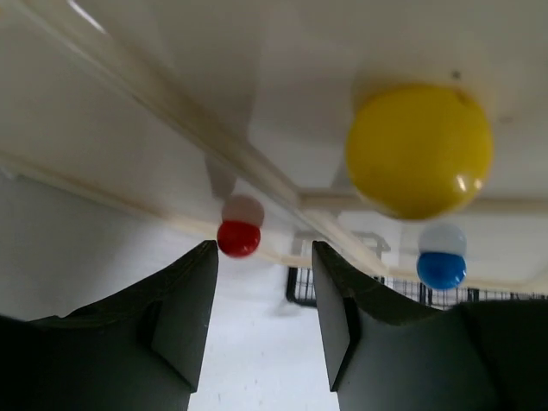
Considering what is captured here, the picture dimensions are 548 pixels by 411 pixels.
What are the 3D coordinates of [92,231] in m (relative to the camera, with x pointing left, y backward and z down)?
(0.071, -0.131, 0.010)

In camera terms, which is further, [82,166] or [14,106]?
[82,166]

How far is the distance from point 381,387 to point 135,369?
46mm

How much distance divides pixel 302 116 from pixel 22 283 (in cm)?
11.0

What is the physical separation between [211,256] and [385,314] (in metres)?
0.082

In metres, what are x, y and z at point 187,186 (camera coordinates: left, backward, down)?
(0.026, -0.102, -0.006)

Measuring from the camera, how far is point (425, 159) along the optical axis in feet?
0.135

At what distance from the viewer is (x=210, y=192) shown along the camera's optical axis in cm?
10.4

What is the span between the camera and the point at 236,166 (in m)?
0.077

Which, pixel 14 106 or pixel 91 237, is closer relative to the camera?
pixel 14 106

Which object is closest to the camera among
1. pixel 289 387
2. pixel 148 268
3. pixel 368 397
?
pixel 368 397

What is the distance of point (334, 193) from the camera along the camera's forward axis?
88 millimetres

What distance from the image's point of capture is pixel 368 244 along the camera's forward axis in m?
0.140

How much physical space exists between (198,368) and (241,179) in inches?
2.71

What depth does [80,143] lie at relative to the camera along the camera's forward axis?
0.269 ft

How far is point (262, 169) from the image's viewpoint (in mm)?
80

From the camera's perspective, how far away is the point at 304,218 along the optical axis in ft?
0.343

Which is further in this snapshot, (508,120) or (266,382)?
(266,382)

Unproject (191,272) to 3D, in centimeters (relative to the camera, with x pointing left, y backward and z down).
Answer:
(2.6, -10.4, 2.1)

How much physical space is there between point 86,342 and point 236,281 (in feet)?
0.565

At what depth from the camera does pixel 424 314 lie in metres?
0.066

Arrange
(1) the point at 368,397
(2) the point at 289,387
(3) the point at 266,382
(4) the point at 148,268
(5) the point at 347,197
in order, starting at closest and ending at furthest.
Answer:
(1) the point at 368,397 < (5) the point at 347,197 < (4) the point at 148,268 < (3) the point at 266,382 < (2) the point at 289,387
